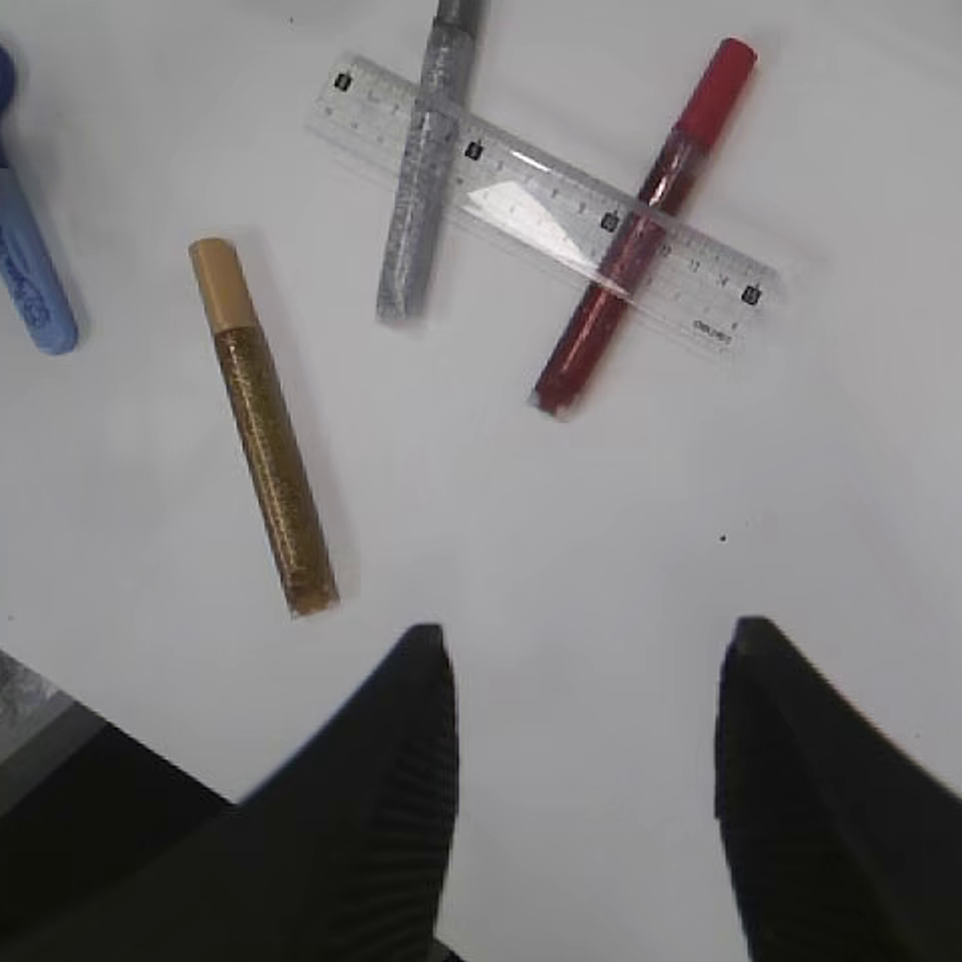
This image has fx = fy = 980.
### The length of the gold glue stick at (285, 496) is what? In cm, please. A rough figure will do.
Around 13cm.

